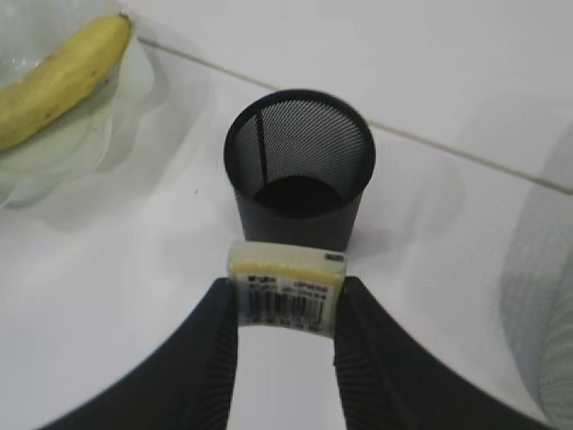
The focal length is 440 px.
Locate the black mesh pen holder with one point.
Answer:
(300,165)

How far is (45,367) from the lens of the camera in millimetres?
291

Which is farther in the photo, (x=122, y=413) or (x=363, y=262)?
(x=363, y=262)

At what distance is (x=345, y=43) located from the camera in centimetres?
41.5

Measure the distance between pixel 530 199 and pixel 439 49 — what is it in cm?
16.2

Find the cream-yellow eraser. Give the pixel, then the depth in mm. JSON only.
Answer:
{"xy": [286, 285], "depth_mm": 112}

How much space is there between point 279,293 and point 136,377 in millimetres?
47

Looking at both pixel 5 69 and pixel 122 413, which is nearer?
pixel 122 413

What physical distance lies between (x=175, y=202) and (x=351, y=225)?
0.14 m

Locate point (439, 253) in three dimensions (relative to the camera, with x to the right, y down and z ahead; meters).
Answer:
(0.109, 0.041, 0.319)

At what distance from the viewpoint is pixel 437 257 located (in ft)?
1.04

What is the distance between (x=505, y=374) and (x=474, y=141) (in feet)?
0.59

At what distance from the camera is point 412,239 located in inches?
12.77

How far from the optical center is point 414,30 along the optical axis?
0.42 metres

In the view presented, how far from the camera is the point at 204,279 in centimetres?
31.5

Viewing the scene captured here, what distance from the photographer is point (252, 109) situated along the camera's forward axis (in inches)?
9.95

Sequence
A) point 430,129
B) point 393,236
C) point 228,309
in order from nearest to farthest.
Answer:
point 228,309
point 393,236
point 430,129

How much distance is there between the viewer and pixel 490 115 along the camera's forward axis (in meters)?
0.37

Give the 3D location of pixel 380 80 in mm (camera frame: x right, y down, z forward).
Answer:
(82, -105, 394)
